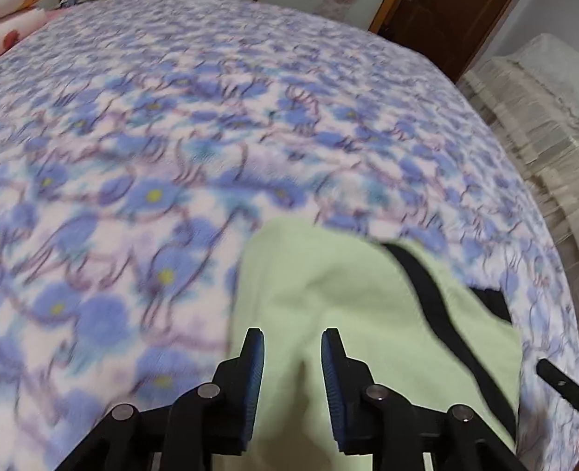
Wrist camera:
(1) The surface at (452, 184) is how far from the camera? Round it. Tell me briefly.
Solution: Close to 36 cm.
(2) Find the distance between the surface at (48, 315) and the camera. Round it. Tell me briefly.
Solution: Approximately 13 cm.
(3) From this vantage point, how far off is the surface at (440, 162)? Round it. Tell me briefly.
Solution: Somewhere near 39 cm.
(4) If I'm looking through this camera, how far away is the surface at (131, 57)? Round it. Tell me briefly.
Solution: 37 cm, roughly.
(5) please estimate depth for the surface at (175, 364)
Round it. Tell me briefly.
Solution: Maybe 15 cm.
